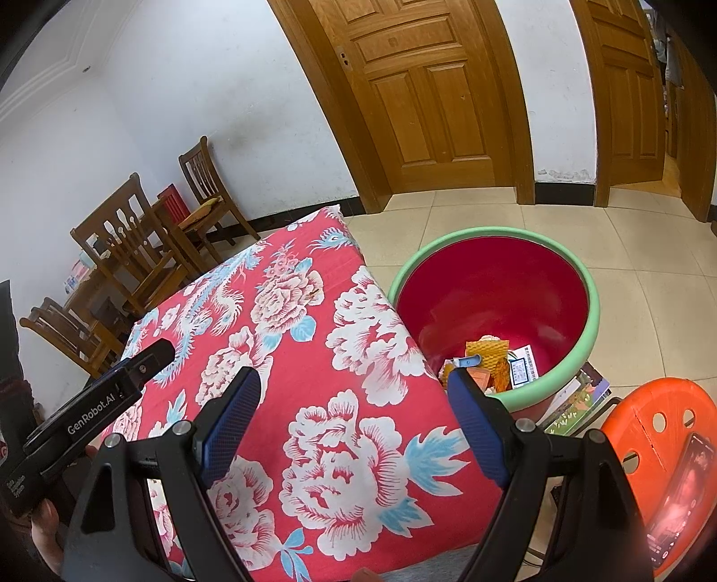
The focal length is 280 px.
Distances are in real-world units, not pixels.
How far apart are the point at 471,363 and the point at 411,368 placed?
24.6cm

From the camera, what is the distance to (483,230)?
0.34 metres

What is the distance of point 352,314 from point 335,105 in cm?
132.5

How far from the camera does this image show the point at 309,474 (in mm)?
182

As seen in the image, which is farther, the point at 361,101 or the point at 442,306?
the point at 361,101

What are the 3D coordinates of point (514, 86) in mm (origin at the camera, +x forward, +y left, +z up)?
(758, -668, 889)

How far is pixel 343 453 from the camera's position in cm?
18.8

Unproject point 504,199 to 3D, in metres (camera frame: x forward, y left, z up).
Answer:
(1.250, -0.787, 0.515)

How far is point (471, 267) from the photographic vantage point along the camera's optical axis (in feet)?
1.22

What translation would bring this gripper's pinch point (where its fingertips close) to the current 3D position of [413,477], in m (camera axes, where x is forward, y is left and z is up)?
(0.028, -0.038, -0.088)

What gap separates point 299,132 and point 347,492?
1640mm

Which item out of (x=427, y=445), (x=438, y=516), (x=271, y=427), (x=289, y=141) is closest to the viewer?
(x=438, y=516)

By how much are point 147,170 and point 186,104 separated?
3.500 feet

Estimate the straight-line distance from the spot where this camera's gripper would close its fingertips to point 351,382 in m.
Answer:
0.11

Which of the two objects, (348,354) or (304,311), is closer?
(348,354)

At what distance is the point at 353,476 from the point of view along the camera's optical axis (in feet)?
0.56

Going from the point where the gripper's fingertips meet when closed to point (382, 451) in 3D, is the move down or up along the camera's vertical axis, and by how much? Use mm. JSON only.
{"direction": "down", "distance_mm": 77}

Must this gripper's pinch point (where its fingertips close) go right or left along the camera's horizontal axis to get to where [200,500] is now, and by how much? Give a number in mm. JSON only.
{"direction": "left", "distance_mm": 38}

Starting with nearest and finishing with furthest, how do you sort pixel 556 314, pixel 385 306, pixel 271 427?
pixel 271 427 < pixel 385 306 < pixel 556 314

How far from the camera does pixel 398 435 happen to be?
0.18 meters

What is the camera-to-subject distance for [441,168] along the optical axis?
1428 millimetres

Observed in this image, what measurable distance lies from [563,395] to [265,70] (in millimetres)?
1804

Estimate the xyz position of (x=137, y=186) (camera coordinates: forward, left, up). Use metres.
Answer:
(0.869, 0.983, 0.498)

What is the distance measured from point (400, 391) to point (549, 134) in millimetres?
1328

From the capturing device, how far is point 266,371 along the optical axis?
0.28 m

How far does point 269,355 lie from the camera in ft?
0.96

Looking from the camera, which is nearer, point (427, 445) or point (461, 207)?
point (427, 445)
